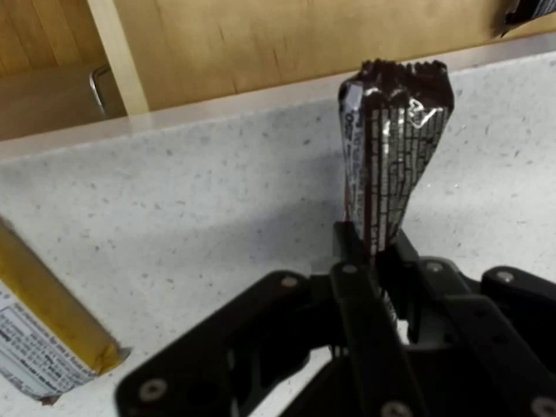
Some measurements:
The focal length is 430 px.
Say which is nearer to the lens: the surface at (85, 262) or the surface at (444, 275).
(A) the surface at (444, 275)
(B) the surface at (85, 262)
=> (A) the surface at (444, 275)
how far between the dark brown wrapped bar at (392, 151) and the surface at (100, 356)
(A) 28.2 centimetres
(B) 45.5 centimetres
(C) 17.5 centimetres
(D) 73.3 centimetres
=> (C) 17.5 centimetres
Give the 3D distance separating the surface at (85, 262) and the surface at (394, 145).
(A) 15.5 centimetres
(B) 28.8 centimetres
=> (A) 15.5 centimetres
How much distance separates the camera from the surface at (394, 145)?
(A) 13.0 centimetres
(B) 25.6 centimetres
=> (A) 13.0 centimetres
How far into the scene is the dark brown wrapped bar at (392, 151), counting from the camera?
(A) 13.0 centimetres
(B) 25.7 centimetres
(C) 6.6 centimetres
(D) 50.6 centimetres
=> (A) 13.0 centimetres
